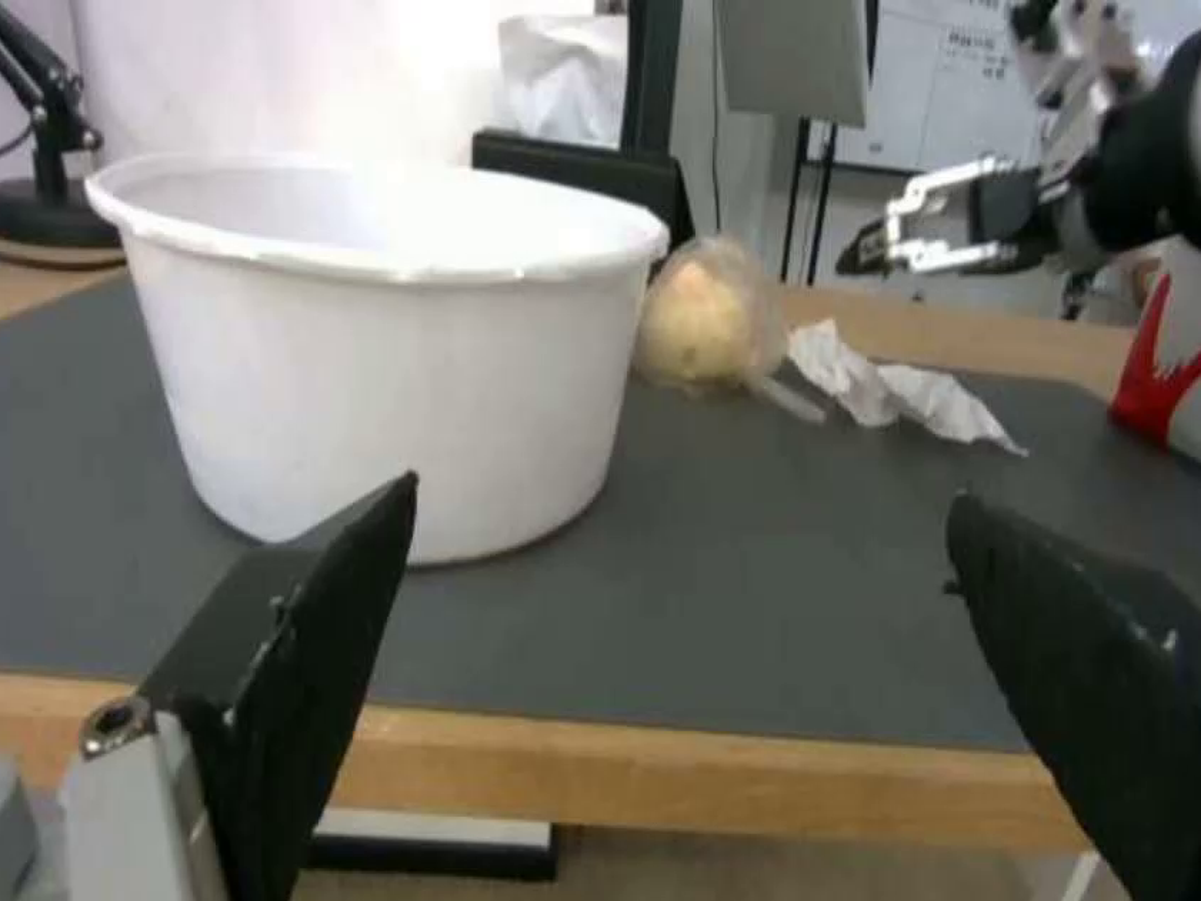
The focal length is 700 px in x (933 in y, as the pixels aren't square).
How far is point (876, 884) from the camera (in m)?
1.261
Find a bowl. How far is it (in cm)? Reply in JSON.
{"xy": [384, 356], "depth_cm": 21.3}
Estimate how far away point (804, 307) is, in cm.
74.4
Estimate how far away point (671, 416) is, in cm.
42.2
